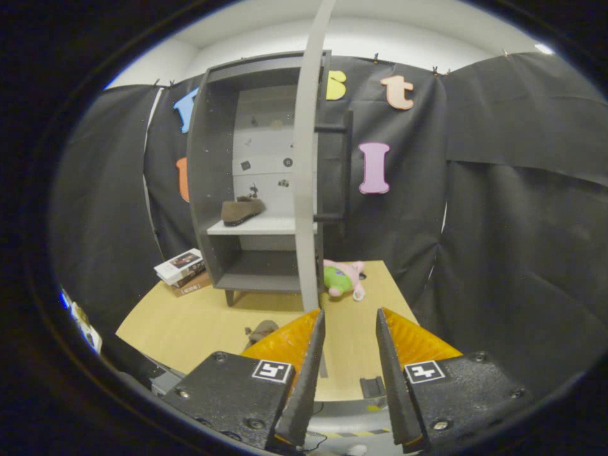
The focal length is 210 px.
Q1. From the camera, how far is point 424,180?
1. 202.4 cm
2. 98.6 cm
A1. 2. 98.6 cm

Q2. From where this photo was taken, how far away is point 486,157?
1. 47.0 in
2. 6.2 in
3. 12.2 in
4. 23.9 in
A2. 4. 23.9 in

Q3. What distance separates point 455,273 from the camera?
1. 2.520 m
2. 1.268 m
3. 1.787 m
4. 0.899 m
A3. 4. 0.899 m

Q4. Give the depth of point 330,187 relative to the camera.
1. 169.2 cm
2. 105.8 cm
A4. 2. 105.8 cm

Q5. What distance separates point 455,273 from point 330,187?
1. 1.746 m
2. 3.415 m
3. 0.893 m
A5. 3. 0.893 m

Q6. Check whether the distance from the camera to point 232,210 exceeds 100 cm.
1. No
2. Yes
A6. 1. No

